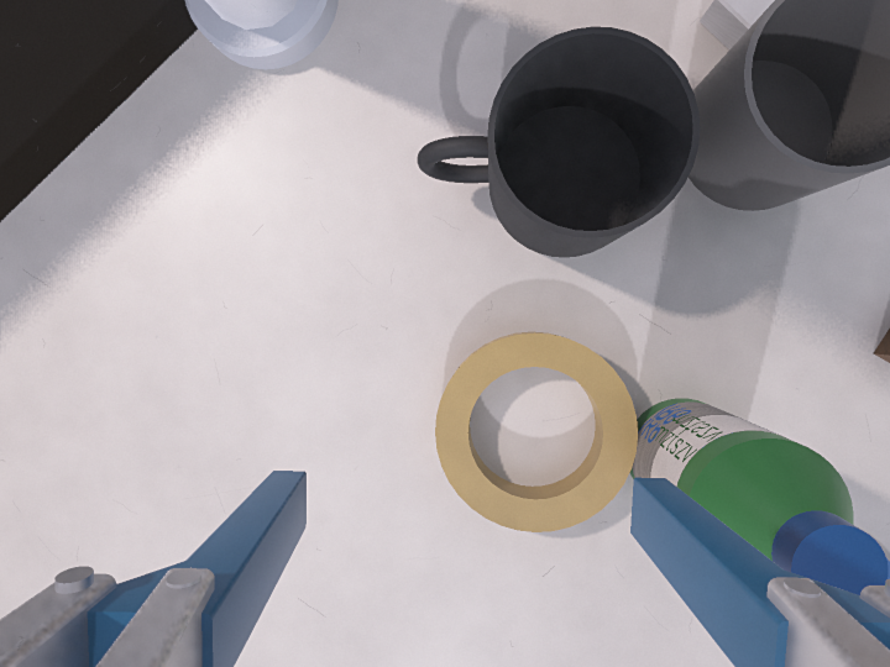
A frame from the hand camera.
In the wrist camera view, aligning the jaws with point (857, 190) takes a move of 23.4 centimetres right and 10.3 centimetres up.
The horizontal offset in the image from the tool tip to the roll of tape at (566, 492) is 6.7 centimetres right.
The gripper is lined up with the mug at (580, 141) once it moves 7.8 centimetres right and 13.3 centimetres up.
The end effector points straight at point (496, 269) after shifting 3.0 centimetres right and 5.8 centimetres up.
